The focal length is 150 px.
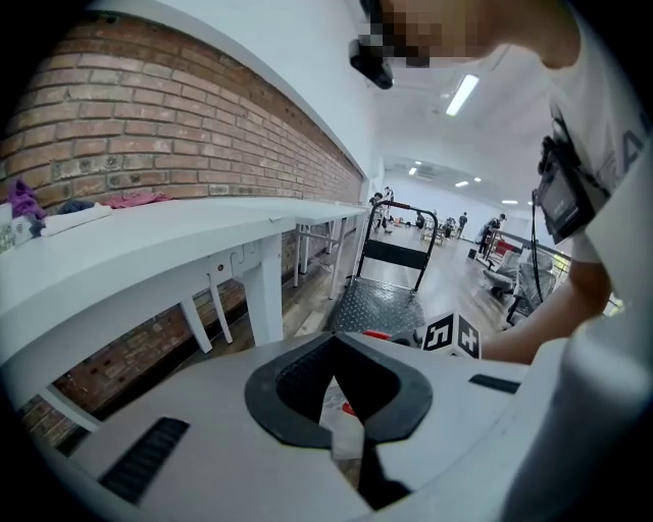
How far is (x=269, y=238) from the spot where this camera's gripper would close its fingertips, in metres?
0.17

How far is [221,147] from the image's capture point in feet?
1.73

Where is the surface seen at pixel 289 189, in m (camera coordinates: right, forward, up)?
(-0.311, 1.109, 0.542)

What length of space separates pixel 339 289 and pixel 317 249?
0.75 metres

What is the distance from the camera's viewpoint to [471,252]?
3401 mm

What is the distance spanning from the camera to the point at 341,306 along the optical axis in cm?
91.8

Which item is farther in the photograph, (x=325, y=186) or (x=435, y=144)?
(x=435, y=144)

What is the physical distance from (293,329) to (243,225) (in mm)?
915

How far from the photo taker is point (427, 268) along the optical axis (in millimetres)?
2255

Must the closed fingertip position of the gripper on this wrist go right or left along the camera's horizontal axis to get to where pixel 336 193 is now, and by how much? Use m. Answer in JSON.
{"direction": "right", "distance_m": 0.089}

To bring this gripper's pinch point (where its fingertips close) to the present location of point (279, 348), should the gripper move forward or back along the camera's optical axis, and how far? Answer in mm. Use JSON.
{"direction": "back", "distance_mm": 28}

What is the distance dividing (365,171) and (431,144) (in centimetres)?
179.1

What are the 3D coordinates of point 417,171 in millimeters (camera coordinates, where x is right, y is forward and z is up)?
(2853, 4166, 2817)

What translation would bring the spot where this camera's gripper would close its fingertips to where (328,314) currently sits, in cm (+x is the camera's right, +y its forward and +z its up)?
(-1.8, 98.4, -36.0)

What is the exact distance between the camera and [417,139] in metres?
2.72

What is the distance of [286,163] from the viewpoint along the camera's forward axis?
980 mm

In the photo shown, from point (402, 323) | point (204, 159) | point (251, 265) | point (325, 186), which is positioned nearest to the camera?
point (251, 265)

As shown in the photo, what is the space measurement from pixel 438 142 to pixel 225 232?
4423 mm

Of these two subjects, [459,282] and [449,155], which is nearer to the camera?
[459,282]

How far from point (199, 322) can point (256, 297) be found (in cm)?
62.0

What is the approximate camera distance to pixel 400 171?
4.39 meters

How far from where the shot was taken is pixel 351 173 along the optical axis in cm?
253.2

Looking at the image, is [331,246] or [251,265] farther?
[331,246]

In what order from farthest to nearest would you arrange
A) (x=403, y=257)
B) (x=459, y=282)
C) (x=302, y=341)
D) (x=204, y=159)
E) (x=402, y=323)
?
(x=459, y=282), (x=403, y=257), (x=402, y=323), (x=204, y=159), (x=302, y=341)

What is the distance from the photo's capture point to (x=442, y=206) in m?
4.17

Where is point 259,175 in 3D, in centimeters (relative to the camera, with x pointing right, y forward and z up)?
(-41.5, 80.3, 49.5)

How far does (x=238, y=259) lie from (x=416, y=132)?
4406mm
